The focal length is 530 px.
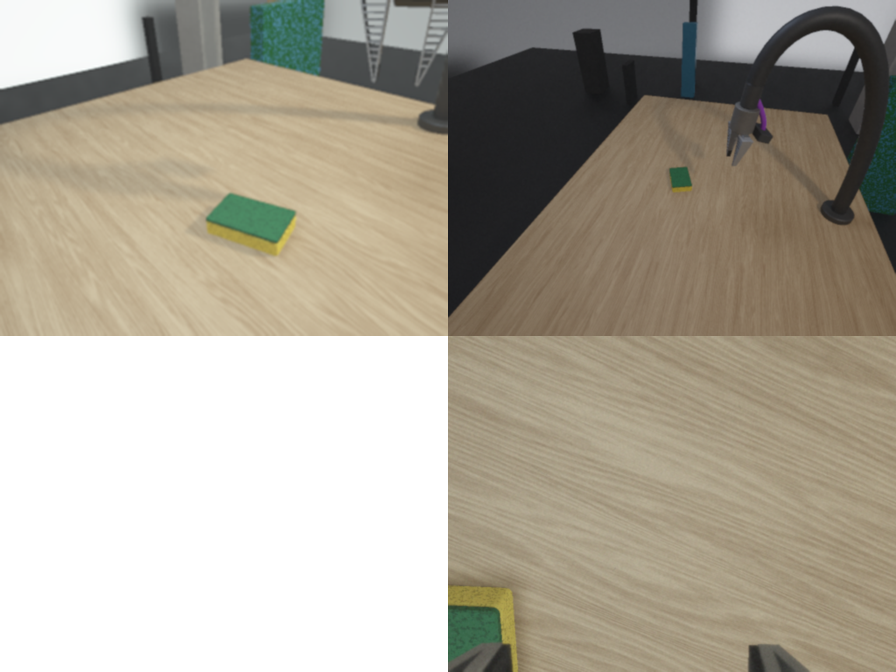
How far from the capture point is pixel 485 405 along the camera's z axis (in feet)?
0.863

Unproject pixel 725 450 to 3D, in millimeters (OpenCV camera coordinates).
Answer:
(27, -27, 267)

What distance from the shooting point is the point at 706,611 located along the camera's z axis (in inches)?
11.73

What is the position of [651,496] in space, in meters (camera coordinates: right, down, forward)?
(-0.010, -0.004, 0.277)

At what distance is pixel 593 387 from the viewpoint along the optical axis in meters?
0.259

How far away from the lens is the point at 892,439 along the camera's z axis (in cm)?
26.3

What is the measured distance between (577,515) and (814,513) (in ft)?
0.407

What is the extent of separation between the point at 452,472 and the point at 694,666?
0.564 ft

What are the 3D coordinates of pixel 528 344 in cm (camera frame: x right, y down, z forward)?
(-6.8, -7.6, 25.3)

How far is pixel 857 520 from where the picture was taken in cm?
27.8

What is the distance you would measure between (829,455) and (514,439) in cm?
15.8

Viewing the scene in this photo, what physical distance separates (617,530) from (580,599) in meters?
0.047

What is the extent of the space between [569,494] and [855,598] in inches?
6.49

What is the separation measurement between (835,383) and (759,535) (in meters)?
0.085

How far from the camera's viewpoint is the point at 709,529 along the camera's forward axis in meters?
0.282

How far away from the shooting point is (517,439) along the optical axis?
0.268 m

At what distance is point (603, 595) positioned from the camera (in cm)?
29.7

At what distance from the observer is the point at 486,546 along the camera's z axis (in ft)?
0.947
